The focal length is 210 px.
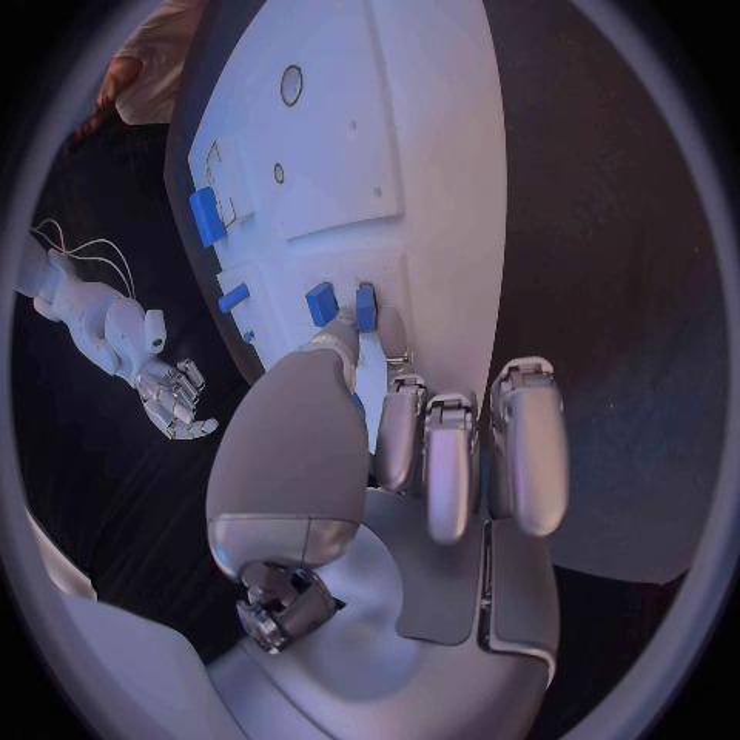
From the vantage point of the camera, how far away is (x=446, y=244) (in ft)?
0.31

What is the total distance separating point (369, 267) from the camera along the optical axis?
0.392 feet

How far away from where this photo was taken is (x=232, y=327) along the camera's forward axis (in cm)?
41.0

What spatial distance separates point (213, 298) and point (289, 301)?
375 millimetres

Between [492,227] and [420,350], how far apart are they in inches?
3.10

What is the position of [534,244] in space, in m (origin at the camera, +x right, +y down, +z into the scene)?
(0.076, -0.048, 0.073)

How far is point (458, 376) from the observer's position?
0.13 meters

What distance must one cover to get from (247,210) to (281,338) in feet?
0.42

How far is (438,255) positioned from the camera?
100 millimetres

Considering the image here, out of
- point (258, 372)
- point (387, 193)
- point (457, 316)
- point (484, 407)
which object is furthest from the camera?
point (258, 372)

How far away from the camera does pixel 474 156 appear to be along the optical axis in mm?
66

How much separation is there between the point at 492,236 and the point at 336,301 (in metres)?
0.11

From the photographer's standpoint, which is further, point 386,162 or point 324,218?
point 324,218

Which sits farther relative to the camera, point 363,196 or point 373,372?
point 373,372

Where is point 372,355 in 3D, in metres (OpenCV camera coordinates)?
(0.000, -0.010, 0.169)

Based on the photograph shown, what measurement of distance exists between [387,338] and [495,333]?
65mm

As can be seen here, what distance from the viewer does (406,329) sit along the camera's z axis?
129mm

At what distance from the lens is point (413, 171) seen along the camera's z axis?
3.28 inches

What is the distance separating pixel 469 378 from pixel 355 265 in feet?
0.31

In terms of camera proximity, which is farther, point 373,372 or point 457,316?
point 373,372

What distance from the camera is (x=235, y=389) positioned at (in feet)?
3.36

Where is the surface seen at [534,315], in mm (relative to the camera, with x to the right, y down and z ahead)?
(86, -23, 89)

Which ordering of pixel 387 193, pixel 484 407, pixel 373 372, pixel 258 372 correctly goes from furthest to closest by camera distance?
pixel 258 372 > pixel 373 372 > pixel 484 407 > pixel 387 193
